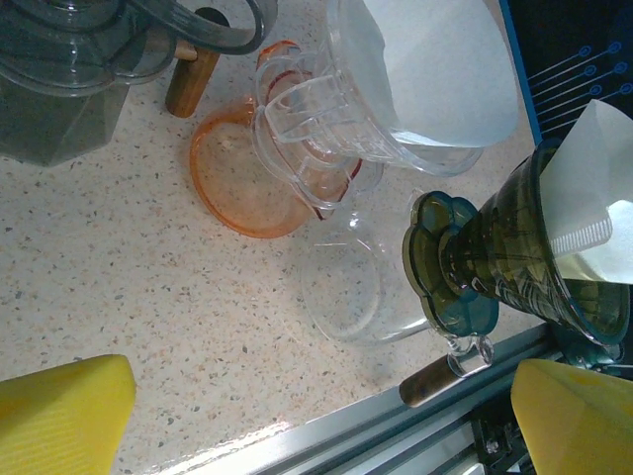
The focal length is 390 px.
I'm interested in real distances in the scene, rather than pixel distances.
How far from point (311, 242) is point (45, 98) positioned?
20.8 centimetres

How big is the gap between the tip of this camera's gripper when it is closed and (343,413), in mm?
241

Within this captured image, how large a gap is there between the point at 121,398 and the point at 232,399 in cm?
18.1

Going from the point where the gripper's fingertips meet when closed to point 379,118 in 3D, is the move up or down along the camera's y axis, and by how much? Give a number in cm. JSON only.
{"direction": "up", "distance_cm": 7.8}

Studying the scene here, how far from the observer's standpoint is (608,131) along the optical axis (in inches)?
6.55

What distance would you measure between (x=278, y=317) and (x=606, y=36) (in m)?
0.744

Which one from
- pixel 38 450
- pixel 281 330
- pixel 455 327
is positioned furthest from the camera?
pixel 281 330

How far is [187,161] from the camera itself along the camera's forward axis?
0.889 ft

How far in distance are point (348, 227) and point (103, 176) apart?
0.662 feet

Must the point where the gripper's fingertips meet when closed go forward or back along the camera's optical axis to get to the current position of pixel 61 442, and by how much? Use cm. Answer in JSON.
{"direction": "back", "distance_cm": 2.3}

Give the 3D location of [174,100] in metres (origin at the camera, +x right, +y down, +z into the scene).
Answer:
(-0.090, -0.087, 0.244)

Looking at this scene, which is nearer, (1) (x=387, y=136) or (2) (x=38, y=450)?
(2) (x=38, y=450)

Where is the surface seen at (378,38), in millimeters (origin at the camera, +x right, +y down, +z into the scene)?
(21, -66, 127)

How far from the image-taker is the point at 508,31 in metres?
0.739

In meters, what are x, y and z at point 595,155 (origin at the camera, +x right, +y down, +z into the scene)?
(0.115, -0.033, 0.157)

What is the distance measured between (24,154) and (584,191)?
276 mm

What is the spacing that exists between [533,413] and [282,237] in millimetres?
239

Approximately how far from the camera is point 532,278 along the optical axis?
0.557 feet

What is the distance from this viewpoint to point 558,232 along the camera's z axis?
0.163 metres

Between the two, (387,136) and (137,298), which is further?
(137,298)

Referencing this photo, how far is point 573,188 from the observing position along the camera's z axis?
0.517 feet

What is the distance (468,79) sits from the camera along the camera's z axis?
0.197 m

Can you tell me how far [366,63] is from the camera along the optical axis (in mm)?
135

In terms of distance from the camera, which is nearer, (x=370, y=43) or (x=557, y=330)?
(x=370, y=43)

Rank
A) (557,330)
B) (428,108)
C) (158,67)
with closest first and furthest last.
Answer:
(158,67) → (428,108) → (557,330)

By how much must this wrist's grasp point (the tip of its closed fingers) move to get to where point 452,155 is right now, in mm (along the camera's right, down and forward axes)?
(57, -69, 72)

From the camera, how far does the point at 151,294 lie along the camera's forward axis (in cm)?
23.8
